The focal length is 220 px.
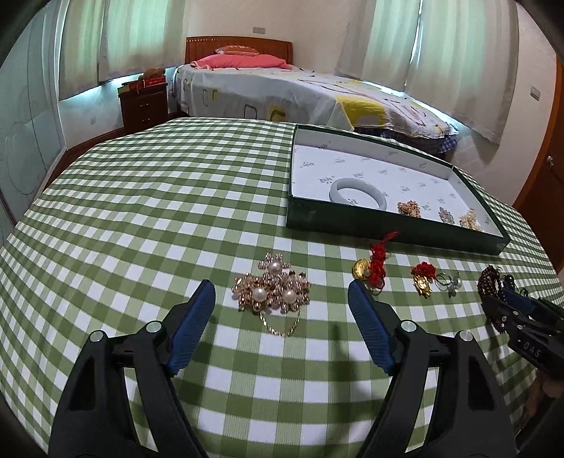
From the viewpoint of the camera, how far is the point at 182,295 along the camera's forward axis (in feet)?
0.454

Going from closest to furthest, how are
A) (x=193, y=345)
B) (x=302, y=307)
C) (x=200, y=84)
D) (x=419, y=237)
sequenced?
(x=193, y=345) < (x=302, y=307) < (x=419, y=237) < (x=200, y=84)

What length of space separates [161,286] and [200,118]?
501mm

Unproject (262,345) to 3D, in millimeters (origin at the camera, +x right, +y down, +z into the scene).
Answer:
(-13, 74, 121)

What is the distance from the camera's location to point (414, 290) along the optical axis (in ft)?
0.527

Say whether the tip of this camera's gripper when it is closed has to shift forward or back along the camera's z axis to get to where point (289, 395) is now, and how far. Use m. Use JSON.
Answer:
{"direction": "back", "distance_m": 0.032}

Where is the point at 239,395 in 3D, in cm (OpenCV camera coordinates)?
(-2.5, 9.7, 9.6)

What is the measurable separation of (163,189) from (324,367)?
240 millimetres

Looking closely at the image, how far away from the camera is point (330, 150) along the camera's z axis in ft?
1.129

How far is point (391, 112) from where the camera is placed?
0.613 m

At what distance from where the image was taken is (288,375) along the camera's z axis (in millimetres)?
109

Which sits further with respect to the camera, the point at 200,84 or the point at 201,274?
the point at 200,84

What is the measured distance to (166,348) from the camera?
2.46 inches

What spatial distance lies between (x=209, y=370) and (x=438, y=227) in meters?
0.232

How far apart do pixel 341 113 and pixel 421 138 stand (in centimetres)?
65.0

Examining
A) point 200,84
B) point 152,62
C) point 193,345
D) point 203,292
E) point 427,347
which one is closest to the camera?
point 427,347

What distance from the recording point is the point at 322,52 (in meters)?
1.880

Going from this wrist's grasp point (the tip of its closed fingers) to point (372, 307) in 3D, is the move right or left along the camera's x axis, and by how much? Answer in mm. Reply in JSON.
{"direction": "right", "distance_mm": 41}

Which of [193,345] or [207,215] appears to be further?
[207,215]

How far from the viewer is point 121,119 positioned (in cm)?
159.6

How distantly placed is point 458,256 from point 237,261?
25.0 cm

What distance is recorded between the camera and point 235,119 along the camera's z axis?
42.4 cm

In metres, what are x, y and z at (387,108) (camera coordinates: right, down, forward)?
(0.356, -0.401, 0.592)

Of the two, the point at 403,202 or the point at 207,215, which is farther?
the point at 403,202

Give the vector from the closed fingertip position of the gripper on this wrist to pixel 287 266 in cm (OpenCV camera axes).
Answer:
(0.4, -0.5, 3.3)

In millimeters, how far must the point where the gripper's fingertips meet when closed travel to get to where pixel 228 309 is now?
42

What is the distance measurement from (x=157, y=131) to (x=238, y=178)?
276 mm
